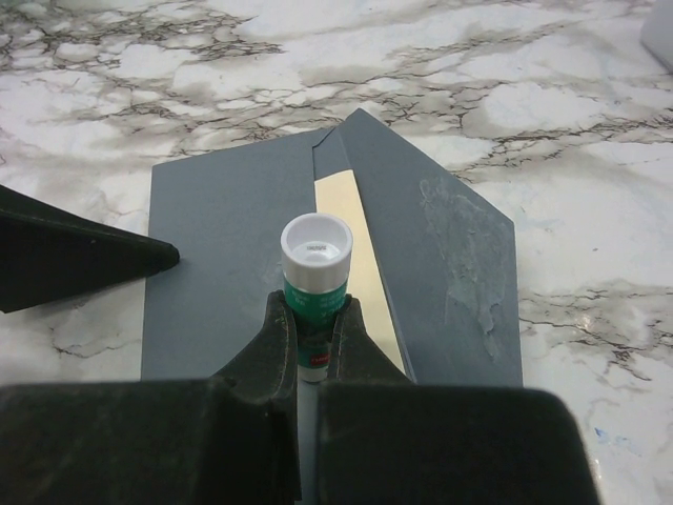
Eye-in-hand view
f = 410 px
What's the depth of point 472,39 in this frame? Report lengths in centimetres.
Approximately 27.9 centimetres

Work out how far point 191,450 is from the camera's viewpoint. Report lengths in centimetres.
Approximately 3.5 centimetres

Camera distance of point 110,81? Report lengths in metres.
Approximately 0.290 metres

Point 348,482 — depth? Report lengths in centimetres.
Approximately 3.0 centimetres

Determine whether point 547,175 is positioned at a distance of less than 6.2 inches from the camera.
Nope

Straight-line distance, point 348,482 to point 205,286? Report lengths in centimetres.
Approximately 17.3 centimetres

